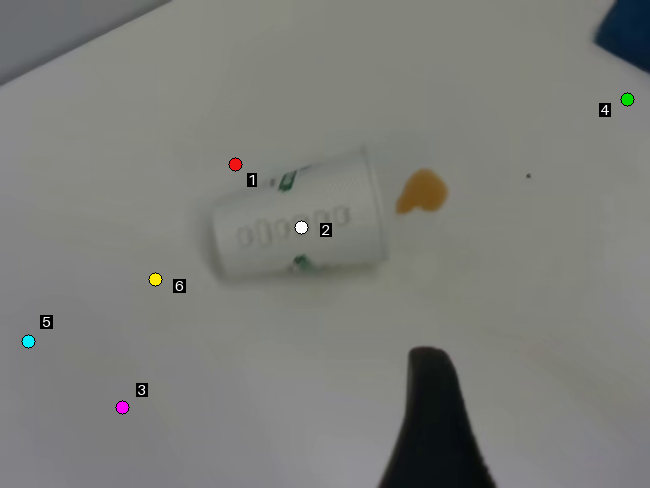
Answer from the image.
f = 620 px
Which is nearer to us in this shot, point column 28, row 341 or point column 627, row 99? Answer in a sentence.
It's point column 28, row 341.
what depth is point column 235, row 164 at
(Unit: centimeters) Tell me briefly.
54.2 cm, roughly.
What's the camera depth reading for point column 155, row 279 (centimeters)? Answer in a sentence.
The depth is 49.9 cm.
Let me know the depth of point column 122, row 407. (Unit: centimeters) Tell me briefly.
45.8 cm.
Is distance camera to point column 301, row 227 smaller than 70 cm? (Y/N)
Y
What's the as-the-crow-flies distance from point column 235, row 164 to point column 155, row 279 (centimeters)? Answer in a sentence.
I'd say 12.1 cm.
